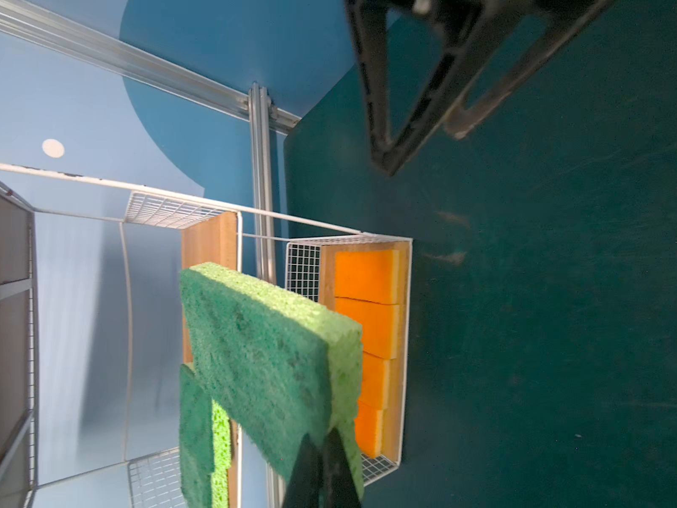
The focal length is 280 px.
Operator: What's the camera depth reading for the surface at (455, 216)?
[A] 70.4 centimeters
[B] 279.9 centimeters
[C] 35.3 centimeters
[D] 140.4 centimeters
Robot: [C]
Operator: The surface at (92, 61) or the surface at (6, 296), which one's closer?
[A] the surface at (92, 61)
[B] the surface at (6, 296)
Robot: [B]
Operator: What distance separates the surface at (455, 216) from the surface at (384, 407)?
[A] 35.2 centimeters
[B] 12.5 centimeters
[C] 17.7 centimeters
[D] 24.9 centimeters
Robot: [D]
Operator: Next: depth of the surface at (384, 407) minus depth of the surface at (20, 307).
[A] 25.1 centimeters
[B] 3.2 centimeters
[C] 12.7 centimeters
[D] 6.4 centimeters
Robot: [C]
